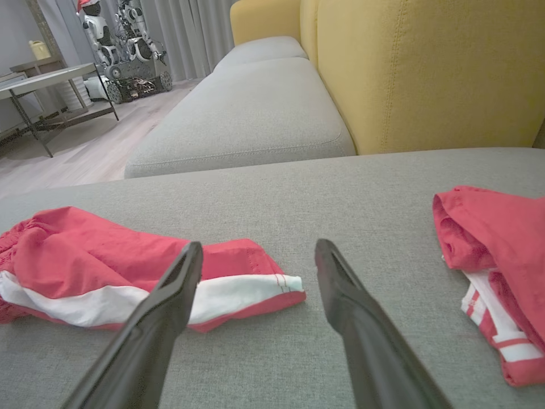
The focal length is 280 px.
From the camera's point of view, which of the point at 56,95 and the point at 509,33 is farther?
the point at 56,95

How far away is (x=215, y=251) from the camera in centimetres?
23.8

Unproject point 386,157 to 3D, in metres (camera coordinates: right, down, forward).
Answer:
(0.175, -0.072, 0.450)

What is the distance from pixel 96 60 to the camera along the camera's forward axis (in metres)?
3.257

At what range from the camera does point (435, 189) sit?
341mm

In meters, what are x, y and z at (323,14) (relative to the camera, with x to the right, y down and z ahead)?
(0.198, -0.745, 1.159)

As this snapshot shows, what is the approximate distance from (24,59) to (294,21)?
2590 mm

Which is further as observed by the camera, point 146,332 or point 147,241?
point 147,241

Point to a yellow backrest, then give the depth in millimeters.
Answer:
[436, 63], 467 millimeters

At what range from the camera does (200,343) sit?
0.679 feet

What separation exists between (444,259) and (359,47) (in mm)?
515

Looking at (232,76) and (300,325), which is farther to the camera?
(232,76)

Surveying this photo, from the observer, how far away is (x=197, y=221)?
332 mm

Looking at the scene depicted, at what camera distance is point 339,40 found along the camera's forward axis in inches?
32.68

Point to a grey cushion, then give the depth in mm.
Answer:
(243, 113), 738 mm

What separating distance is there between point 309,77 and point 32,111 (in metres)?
2.638

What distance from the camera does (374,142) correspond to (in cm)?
58.4

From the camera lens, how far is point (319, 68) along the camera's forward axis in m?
1.312

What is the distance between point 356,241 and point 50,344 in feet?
0.967
